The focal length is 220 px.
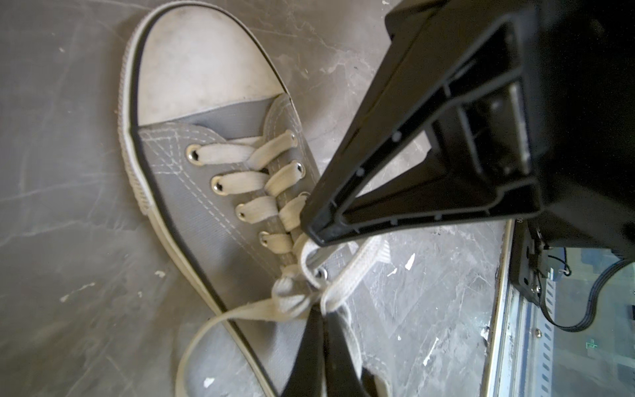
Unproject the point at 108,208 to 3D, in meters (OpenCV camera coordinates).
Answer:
(-0.105, 0.007, 0.110)

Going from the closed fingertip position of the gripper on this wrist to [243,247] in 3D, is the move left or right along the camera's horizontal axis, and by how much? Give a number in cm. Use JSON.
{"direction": "left", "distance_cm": 3.8}

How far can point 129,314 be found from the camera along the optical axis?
10.8 centimetres

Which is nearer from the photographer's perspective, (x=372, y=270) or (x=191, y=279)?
(x=191, y=279)

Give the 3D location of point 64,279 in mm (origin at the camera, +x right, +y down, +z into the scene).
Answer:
(-114, 36, 99)

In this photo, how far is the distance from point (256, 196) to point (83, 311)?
92 millimetres

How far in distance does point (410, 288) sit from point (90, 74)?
0.255 m

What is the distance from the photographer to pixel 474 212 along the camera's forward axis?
0.078m

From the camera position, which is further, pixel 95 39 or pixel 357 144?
pixel 95 39

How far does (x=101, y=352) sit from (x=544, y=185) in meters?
0.184

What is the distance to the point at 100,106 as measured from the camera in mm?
114

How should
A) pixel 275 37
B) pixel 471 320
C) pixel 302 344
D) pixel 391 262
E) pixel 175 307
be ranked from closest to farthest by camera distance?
pixel 302 344
pixel 175 307
pixel 275 37
pixel 391 262
pixel 471 320

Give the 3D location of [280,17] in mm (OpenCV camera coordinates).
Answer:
(-30, -129, 174)

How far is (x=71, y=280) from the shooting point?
0.100 metres

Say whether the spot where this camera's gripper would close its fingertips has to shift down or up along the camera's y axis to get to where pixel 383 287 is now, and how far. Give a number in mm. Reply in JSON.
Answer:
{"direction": "down", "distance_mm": 23}

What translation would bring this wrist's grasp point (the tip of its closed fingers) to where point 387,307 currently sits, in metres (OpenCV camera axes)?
(0.056, 0.038, 0.087)

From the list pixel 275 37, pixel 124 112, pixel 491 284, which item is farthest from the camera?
pixel 491 284

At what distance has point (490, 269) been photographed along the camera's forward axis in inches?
10.25

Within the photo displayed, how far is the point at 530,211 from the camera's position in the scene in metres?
0.072

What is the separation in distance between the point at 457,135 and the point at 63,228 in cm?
16.7

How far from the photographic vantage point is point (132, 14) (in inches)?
4.99

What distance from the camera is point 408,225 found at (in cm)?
8.4

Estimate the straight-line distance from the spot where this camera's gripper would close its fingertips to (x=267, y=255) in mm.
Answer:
38

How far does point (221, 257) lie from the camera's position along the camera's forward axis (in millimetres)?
106

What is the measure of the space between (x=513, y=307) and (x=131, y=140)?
0.385 metres
